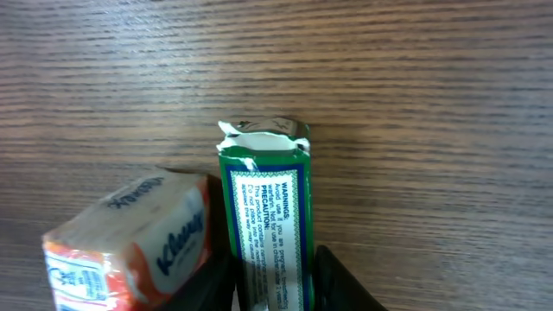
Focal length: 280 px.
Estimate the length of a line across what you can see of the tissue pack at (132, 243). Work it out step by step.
Actual span: about 5.2 cm
Opposite edges: (45, 257), (211, 231)
Apparent span = sqrt((211 - 45)^2 + (257 - 231)^2) = 168 px
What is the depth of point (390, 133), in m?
0.096
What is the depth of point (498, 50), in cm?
8.4
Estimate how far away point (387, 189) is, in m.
0.102
